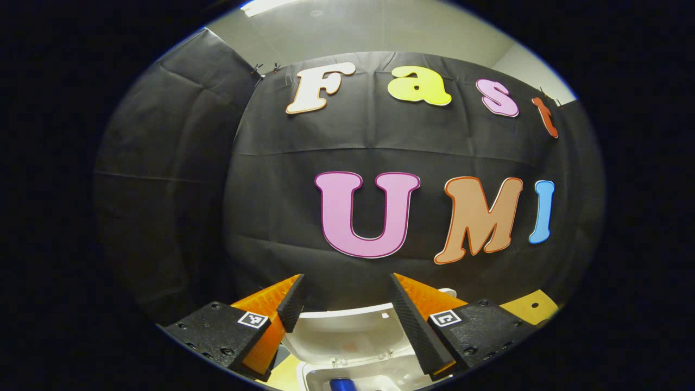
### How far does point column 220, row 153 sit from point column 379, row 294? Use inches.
Estimated: 32.0in.

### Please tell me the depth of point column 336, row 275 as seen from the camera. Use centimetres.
It's about 51.6cm away.

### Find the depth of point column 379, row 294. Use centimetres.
Around 49.1cm.

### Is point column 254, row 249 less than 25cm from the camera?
no

